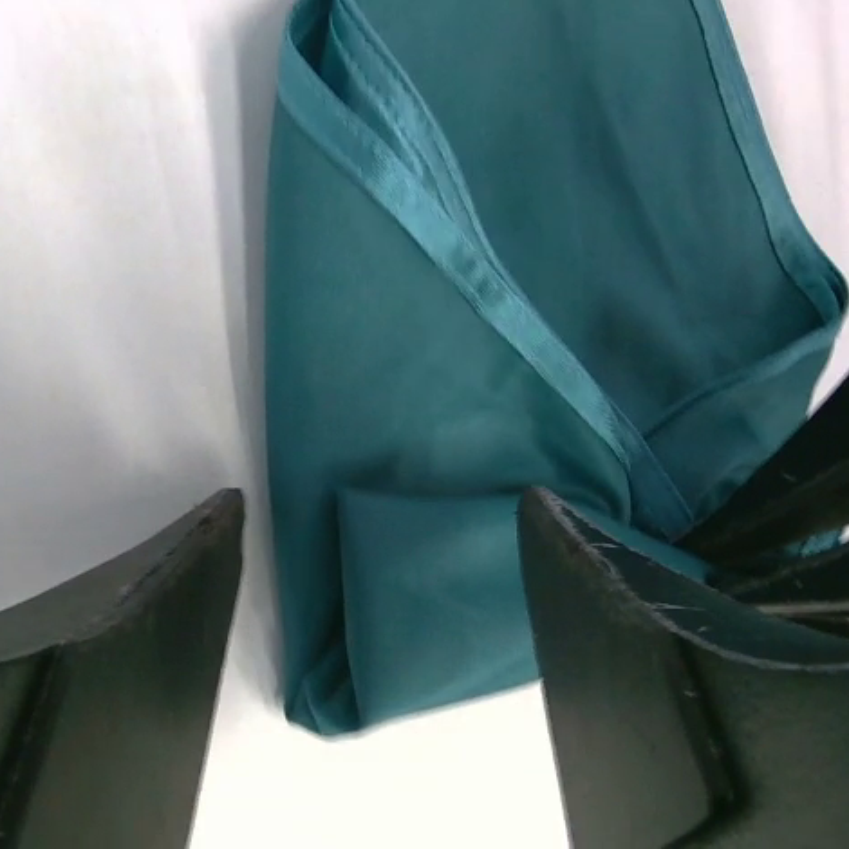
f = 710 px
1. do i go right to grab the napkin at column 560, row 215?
yep
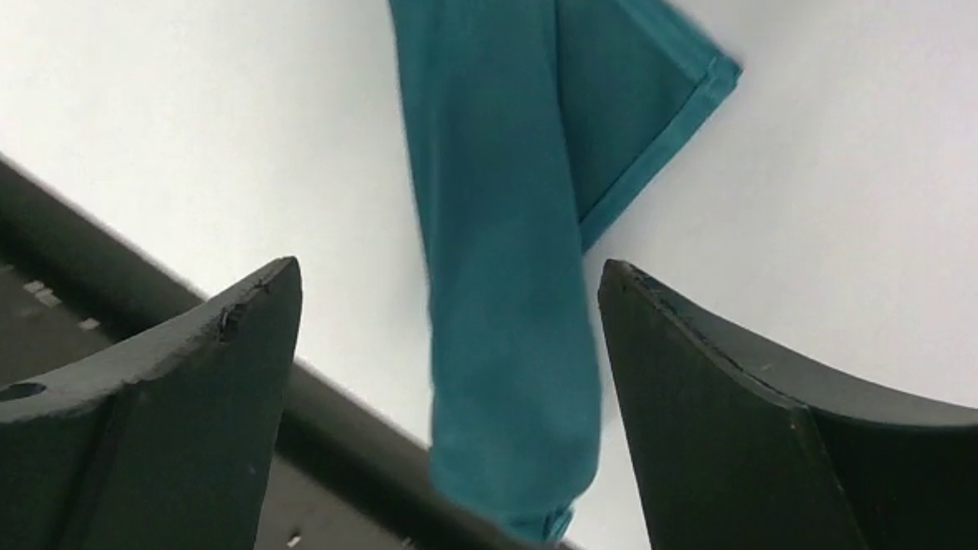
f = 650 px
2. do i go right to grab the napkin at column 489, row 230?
yep
